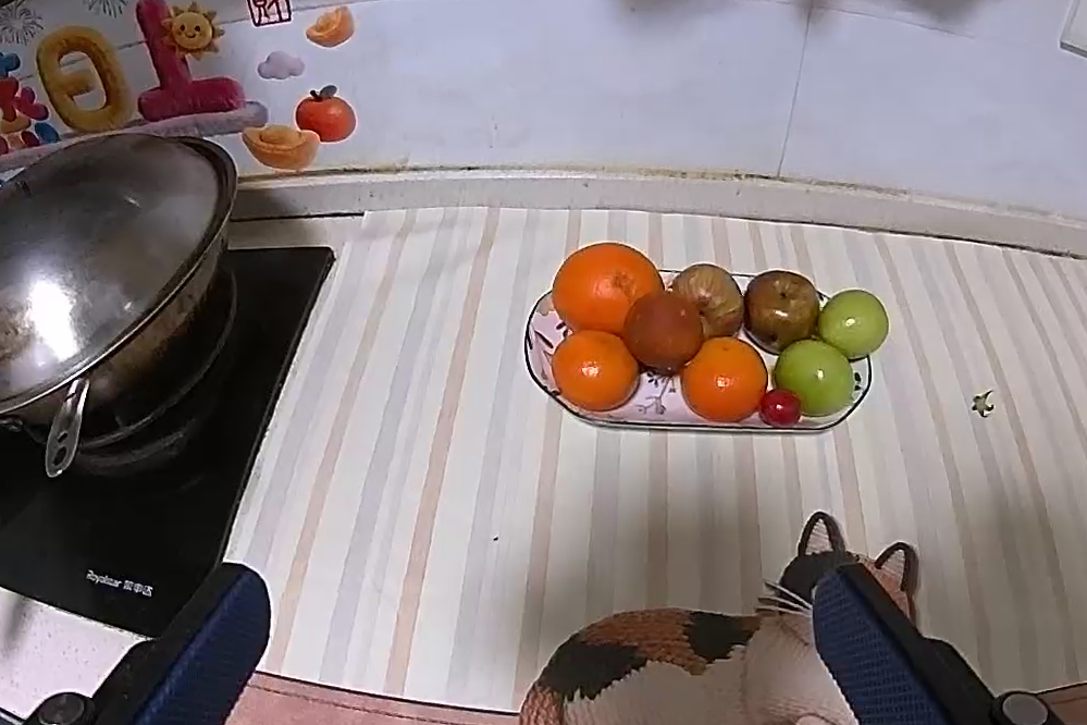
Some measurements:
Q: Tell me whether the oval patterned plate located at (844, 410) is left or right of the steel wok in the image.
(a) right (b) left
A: (a)
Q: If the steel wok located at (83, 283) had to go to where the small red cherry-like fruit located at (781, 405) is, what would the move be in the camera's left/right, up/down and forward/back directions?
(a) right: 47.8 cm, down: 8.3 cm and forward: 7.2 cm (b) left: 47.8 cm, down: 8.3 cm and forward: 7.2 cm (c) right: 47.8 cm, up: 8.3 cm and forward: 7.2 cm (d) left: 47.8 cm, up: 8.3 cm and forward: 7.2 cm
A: (a)
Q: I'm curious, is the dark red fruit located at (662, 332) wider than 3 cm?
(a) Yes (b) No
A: (a)
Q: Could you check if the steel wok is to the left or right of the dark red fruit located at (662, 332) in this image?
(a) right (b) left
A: (b)
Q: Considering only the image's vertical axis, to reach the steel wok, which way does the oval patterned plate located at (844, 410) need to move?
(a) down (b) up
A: (b)
